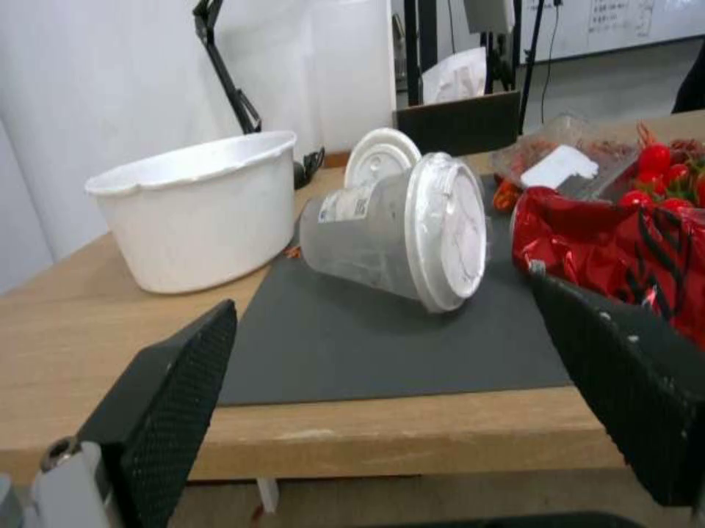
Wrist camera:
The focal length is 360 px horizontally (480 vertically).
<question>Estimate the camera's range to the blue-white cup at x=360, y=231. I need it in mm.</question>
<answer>267 millimeters.</answer>
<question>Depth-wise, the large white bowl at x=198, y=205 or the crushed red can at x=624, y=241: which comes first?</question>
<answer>The crushed red can.</answer>
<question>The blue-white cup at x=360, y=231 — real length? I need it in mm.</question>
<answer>129 millimeters.</answer>
